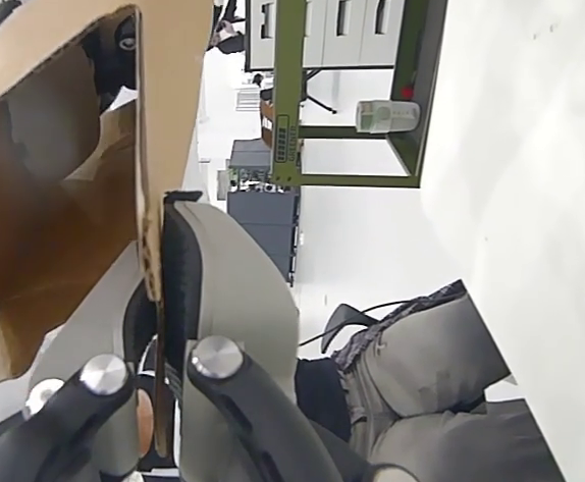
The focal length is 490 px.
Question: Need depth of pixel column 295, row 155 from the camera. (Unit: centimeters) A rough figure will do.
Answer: 109cm.

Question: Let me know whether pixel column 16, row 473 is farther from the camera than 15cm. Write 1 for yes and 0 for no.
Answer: 0

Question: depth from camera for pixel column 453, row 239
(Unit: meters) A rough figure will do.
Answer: 0.59m.

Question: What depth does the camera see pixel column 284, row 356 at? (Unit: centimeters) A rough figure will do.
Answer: 10cm.

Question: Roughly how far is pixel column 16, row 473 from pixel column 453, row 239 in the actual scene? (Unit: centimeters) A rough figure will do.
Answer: 57cm.

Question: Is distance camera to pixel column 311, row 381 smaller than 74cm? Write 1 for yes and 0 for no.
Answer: 0

